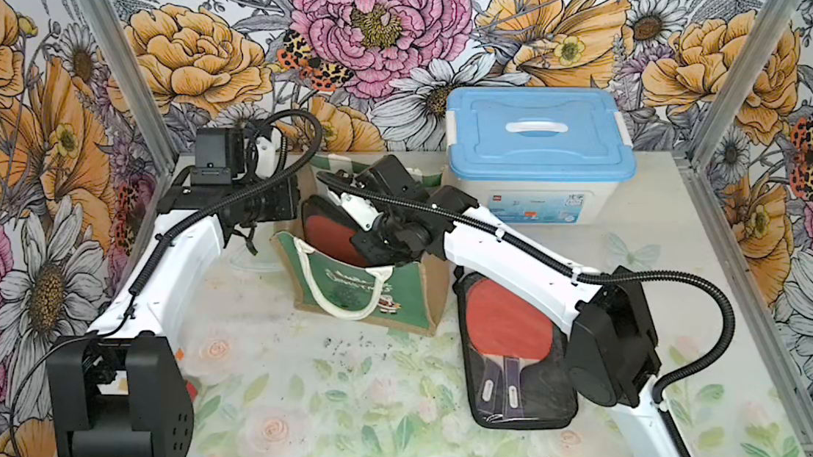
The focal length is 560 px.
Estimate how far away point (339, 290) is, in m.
0.965
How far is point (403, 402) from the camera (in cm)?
89.0
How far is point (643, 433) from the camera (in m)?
0.602
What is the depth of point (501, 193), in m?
1.029
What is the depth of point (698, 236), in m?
1.111
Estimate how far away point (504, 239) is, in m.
0.625
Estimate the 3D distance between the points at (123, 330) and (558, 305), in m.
0.408
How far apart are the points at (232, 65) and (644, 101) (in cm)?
85.5
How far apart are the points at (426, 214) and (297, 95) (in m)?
0.642
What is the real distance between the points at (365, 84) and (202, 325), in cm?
56.0
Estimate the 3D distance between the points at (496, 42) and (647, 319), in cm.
65.7
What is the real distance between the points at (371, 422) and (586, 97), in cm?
73.1
